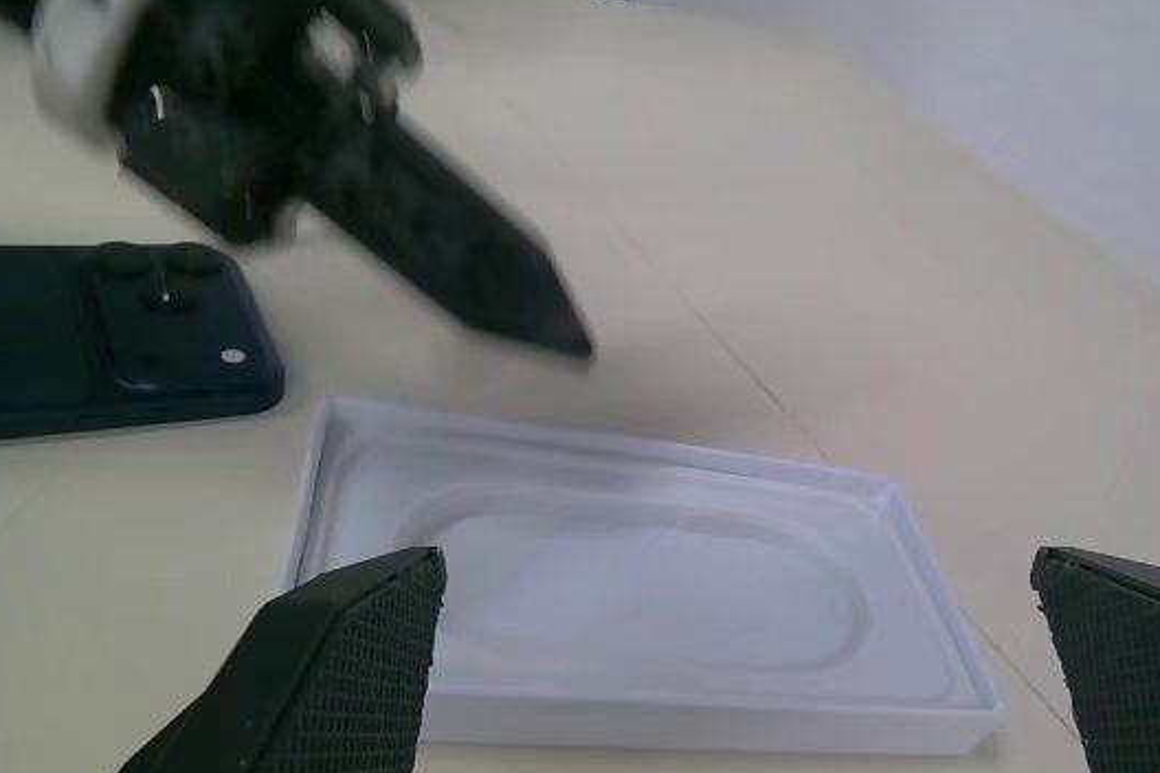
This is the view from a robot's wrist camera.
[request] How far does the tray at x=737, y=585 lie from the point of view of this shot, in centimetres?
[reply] ~24.2 cm
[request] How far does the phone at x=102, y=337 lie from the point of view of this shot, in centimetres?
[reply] ~24.1 cm
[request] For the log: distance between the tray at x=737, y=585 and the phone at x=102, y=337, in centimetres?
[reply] ~19.2 cm
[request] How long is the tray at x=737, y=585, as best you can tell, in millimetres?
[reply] ~180 mm
